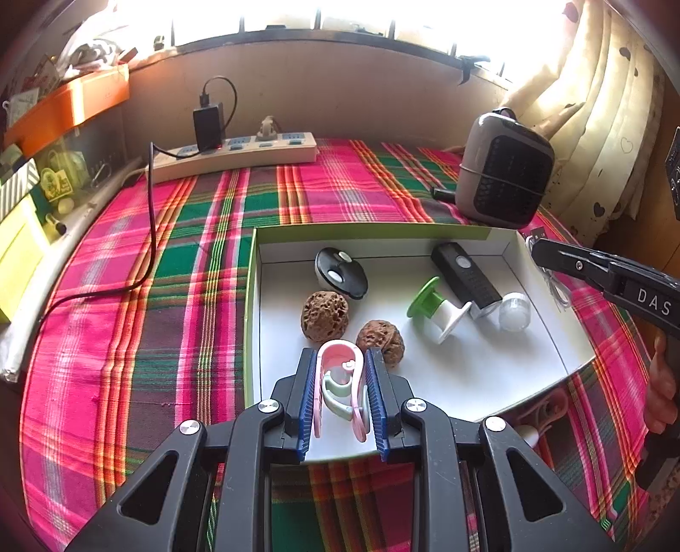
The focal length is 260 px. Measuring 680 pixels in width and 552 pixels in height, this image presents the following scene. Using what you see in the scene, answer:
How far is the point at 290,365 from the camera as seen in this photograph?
14.5 cm

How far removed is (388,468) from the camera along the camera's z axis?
113 millimetres

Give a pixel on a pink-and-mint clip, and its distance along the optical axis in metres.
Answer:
(342, 382), 0.115 metres

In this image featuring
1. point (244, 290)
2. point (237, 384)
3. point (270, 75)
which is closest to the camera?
point (237, 384)

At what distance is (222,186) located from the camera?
27.8 centimetres

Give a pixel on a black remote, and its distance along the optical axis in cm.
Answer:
(466, 278), 17.6 cm

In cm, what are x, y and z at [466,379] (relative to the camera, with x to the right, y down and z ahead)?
(8.1, 5.9, 14.8)

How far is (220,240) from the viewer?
211 mm

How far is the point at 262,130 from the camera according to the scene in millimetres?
315

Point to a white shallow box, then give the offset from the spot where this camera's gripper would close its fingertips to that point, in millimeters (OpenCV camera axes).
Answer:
[548,323], offset (186, -4, 47)

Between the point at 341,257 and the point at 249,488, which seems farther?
the point at 341,257

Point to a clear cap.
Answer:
[515,312]

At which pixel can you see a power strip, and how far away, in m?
[238, 155], 0.298 m

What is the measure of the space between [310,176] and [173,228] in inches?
6.84

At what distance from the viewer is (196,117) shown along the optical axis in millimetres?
256

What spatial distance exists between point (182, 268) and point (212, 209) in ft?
0.286

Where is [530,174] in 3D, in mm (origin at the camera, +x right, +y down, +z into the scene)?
(213, -128, 215)

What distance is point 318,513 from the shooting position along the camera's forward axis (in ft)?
0.308

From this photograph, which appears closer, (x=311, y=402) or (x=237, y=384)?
(x=311, y=402)

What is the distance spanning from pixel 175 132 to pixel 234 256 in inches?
15.76

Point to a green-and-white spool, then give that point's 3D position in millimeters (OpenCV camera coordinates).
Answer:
[438,308], at (61, 12, 154)

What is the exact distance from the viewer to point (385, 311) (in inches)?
6.97

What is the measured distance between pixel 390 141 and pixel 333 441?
1.711 ft
